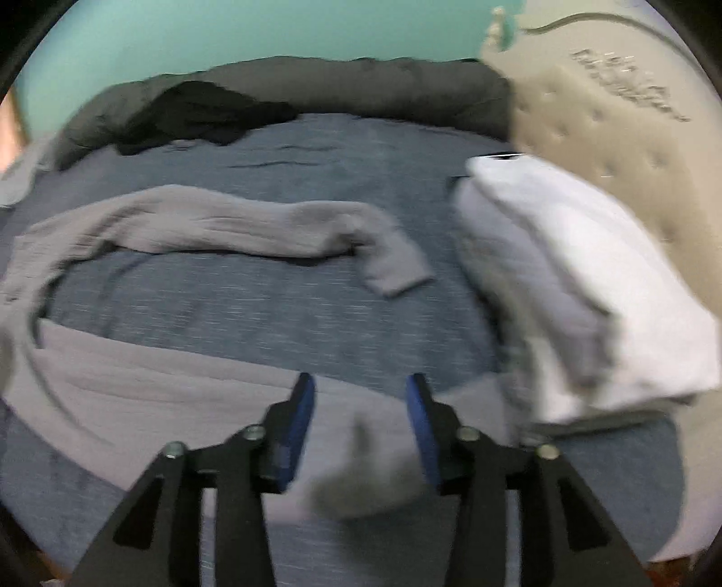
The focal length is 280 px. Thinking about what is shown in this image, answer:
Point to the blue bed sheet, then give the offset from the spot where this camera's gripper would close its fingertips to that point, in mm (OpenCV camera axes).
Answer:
[279,312], offset (-89, -36, 162)

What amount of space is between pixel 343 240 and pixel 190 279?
7.89 inches

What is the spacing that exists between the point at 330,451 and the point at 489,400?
0.154 meters

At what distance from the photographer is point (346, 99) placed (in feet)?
2.069

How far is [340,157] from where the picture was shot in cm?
51.5

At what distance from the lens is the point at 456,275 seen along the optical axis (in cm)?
33.8

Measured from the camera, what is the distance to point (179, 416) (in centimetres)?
20.3

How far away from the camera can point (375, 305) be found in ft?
0.998

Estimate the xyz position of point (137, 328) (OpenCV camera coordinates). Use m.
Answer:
(-0.267, 0.020, 0.255)

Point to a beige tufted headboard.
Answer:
(609, 148)

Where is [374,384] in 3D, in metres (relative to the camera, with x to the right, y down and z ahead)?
(0.012, 0.065, 0.249)

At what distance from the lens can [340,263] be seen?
1.113 feet

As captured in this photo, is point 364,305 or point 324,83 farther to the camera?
point 324,83

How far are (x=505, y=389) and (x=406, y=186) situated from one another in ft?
1.257

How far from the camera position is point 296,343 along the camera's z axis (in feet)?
0.890

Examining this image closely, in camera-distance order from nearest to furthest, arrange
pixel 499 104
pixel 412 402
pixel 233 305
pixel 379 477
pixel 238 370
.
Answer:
1. pixel 412 402
2. pixel 379 477
3. pixel 238 370
4. pixel 233 305
5. pixel 499 104

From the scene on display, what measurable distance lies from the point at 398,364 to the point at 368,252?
0.449 feet

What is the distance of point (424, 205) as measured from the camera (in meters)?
0.434

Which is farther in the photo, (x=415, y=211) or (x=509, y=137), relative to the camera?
(x=509, y=137)
